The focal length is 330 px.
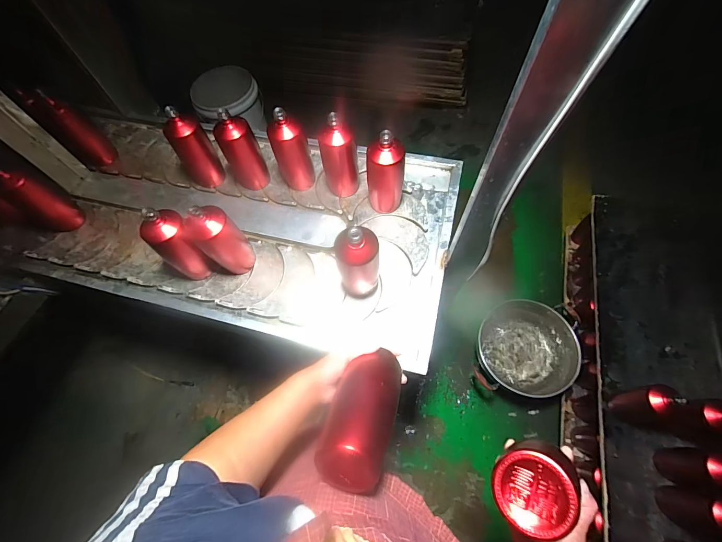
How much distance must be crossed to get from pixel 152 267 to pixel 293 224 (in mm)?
355

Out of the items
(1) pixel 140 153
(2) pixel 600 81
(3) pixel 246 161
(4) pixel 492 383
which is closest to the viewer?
(3) pixel 246 161

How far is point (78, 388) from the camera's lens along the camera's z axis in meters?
1.42

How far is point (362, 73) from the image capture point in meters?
1.82

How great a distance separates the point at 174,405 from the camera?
1.33 m

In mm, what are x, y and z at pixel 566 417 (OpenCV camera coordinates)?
(704, 500, 1137)

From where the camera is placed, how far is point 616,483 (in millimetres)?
861

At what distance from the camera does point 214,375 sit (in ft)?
4.59

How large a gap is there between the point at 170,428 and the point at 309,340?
99.1 cm

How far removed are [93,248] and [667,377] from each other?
165.4 cm

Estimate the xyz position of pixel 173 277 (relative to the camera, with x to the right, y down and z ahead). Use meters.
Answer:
(-0.446, 0.014, 0.790)

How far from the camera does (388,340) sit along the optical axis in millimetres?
688

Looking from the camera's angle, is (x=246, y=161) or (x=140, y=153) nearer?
(x=246, y=161)

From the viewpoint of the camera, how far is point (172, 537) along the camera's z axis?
6.62 inches

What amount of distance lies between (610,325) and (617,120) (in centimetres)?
96.4

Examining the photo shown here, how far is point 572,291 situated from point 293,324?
46.17 inches

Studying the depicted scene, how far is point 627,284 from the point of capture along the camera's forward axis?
1.09 m

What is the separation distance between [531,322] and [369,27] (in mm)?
1586

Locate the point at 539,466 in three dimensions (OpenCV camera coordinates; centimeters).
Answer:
(17.0, 18.6, 31.7)

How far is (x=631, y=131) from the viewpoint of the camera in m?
1.40

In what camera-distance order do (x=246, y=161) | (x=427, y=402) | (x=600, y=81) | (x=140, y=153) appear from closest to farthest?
(x=246, y=161) → (x=140, y=153) → (x=427, y=402) → (x=600, y=81)

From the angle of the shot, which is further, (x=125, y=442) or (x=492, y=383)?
(x=125, y=442)

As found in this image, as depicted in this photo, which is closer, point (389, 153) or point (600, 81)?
point (389, 153)
